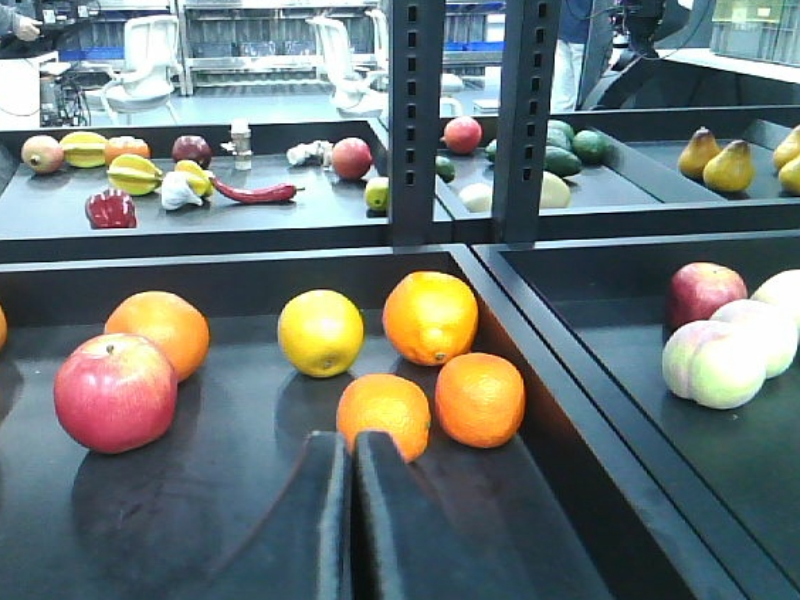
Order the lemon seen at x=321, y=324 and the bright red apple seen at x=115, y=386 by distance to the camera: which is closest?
The bright red apple is closer to the camera.

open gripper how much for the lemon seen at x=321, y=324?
Just about 8.0 centimeters.

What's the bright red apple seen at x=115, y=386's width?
About 9.0 centimeters, judging by the image.

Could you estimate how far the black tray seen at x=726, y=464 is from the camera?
The black tray seen at x=726, y=464 sits about 55.5 centimeters away.

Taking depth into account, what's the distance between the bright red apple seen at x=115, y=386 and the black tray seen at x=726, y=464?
47.1 centimeters

